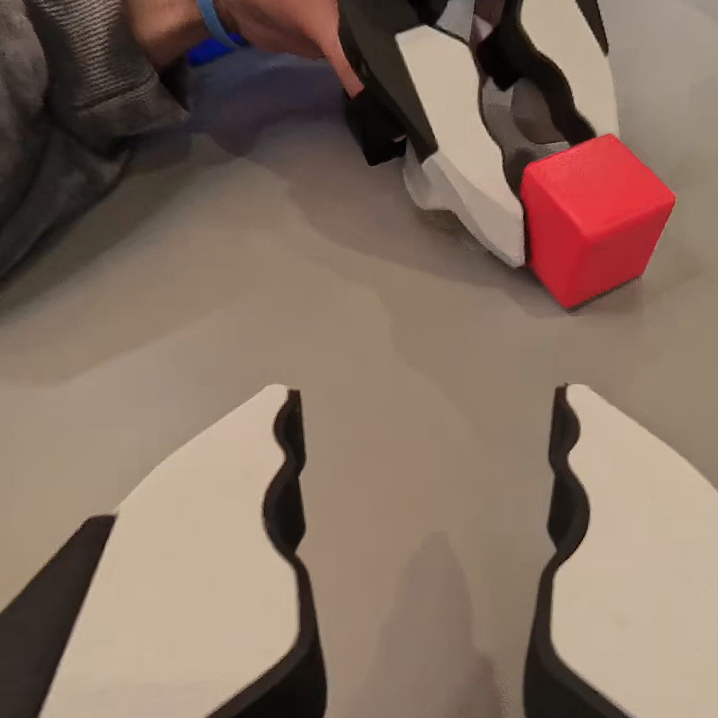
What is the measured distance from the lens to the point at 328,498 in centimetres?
23.2

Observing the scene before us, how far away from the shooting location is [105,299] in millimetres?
317

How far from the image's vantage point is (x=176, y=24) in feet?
1.054

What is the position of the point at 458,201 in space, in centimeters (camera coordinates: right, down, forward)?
(4.1, -5.7, 25.1)

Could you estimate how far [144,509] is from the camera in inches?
3.67

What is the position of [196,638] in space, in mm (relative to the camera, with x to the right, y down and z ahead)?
(-18, 32, 72)

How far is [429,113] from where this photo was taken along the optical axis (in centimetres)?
24.2

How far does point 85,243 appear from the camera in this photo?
0.342 m

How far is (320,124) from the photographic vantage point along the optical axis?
359mm

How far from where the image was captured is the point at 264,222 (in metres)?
0.325

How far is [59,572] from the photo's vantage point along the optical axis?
0.272 ft
